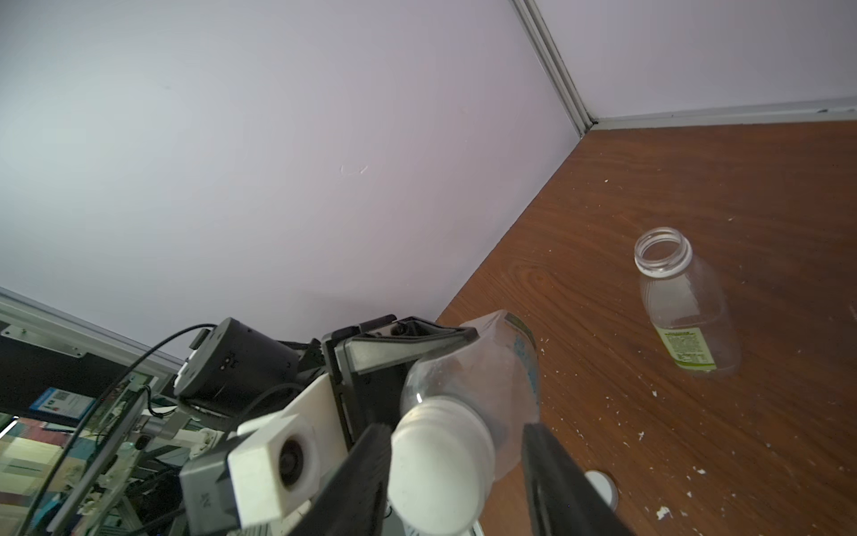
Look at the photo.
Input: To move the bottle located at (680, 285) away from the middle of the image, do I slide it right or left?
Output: right
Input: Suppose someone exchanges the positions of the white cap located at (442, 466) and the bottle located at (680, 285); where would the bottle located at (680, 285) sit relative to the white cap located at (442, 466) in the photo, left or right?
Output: left
